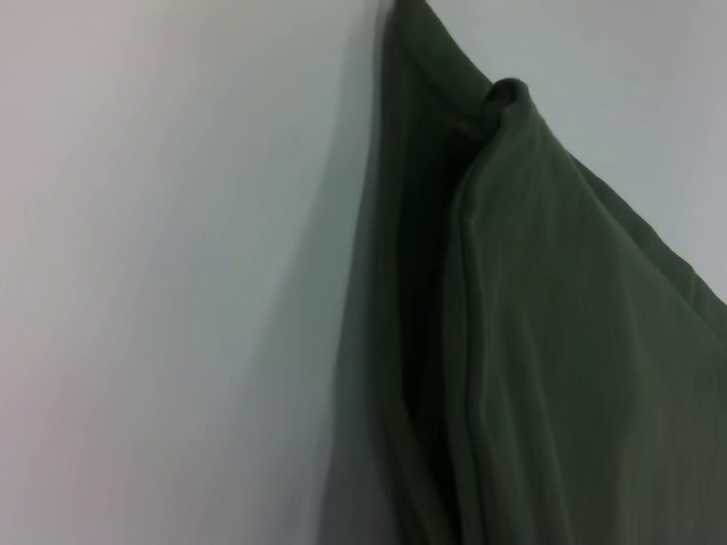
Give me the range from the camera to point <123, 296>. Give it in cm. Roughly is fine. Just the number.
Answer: 14
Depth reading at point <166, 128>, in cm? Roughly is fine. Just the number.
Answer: 16
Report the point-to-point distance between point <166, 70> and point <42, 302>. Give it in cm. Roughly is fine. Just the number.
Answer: 6
